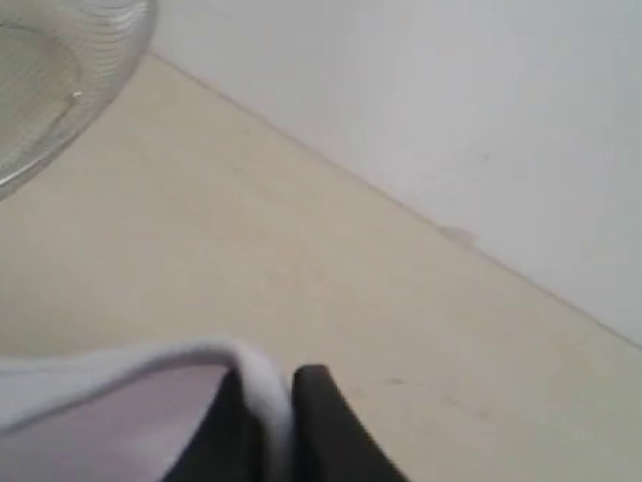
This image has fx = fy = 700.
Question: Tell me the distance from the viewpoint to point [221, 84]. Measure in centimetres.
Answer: about 49.4 cm

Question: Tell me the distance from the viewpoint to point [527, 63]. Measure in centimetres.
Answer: about 36.4 cm

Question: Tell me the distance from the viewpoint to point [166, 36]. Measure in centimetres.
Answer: about 49.4 cm

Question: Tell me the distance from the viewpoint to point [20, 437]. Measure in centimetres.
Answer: about 32.0 cm

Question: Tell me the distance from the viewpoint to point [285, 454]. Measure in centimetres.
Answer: about 10.3 cm

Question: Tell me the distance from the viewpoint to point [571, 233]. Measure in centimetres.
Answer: about 41.4 cm

